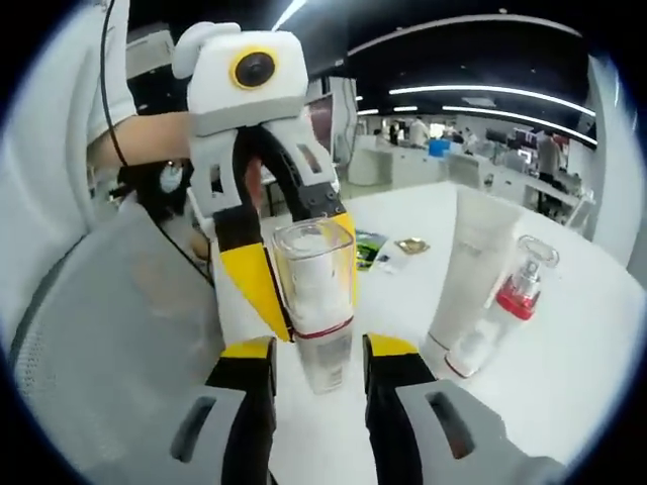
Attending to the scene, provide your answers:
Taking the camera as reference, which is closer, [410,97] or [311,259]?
[311,259]

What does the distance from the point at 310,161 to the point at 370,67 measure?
15.954 feet

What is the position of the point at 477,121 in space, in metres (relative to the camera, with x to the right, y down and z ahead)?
(3.494, -2.701, 3.211)

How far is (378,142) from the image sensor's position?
3419 millimetres

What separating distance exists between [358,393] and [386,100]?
17.490ft

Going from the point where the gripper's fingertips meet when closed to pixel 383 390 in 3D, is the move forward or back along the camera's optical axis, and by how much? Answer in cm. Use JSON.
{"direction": "back", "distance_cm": 6.6}

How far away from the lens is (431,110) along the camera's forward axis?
3.734 m

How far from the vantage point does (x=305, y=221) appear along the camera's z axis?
0.304ft

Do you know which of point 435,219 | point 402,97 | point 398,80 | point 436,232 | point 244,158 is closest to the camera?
point 244,158

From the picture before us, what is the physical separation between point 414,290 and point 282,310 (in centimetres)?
28.0

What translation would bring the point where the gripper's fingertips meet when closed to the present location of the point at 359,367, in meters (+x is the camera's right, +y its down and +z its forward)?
(0.032, 0.083, 0.080)

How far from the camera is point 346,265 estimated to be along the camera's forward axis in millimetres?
81

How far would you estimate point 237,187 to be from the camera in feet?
0.347

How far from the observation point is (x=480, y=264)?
0.134 meters

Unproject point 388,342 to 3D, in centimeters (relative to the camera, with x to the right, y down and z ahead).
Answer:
(3.5, 5.0, 9.6)

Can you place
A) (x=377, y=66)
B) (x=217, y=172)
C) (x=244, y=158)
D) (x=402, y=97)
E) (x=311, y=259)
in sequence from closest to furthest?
(x=311, y=259)
(x=217, y=172)
(x=244, y=158)
(x=377, y=66)
(x=402, y=97)

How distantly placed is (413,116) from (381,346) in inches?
209.43

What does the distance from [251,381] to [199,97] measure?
0.459 ft

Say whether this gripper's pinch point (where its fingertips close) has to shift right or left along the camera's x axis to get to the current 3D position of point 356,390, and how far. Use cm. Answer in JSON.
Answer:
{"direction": "right", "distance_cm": 2.6}

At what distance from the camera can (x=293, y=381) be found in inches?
7.78

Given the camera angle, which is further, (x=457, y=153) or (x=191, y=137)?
(x=457, y=153)

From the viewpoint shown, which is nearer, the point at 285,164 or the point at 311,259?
the point at 311,259

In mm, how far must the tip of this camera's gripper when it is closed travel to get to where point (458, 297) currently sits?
115

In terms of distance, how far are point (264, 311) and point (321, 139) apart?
696 mm

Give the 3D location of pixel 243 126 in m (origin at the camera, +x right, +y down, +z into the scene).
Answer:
(-0.050, -0.076, 0.119)

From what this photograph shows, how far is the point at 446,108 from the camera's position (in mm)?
3553

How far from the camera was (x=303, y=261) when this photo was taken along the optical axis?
0.075 m
